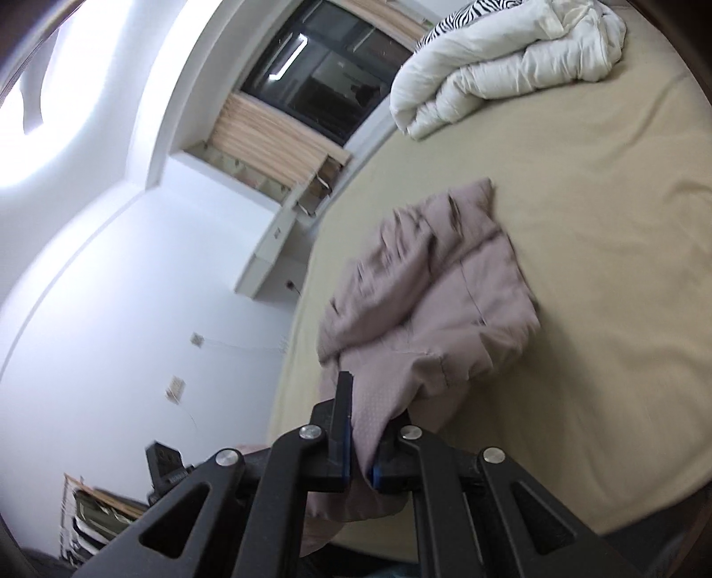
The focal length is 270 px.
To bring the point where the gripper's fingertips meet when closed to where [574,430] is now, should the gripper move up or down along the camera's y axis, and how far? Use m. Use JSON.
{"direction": "down", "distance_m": 0.071}

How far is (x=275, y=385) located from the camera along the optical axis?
2068 millimetres

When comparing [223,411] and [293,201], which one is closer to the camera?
[223,411]

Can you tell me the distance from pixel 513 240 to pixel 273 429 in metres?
0.781

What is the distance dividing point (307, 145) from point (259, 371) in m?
2.491

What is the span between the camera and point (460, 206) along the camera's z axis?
15.86 inches

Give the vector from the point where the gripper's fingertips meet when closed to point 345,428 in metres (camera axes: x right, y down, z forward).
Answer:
(-0.005, 0.004, -0.045)

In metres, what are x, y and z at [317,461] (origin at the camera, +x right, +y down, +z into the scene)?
(-0.012, 0.046, 0.072)

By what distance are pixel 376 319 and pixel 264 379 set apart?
184.6cm

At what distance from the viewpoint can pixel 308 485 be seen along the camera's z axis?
0.066 meters

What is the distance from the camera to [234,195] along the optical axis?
239.6 cm

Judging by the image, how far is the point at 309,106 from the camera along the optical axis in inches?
100.69

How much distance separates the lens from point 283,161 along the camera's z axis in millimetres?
2867

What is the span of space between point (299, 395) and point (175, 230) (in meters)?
2.359

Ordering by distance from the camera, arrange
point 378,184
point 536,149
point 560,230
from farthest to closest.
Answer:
point 378,184 → point 536,149 → point 560,230

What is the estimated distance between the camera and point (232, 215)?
2.522 metres

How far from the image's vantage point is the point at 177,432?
1.377m

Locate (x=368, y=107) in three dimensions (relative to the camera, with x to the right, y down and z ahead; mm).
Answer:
(133, -2353, 2588)

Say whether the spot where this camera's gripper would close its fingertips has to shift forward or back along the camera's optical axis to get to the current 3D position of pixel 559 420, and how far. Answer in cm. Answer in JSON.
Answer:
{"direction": "forward", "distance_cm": 5.3}

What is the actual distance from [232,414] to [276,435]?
1262mm

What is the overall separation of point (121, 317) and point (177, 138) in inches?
74.63

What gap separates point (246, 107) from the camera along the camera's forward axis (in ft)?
7.628

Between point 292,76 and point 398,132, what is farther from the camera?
point 292,76

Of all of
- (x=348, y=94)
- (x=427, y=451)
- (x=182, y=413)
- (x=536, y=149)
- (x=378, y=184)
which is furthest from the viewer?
(x=348, y=94)

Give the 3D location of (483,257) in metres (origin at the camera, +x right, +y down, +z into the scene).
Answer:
(0.168, -0.066, 0.330)

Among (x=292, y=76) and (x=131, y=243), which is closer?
(x=131, y=243)

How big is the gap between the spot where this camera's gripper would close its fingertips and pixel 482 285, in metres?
0.246
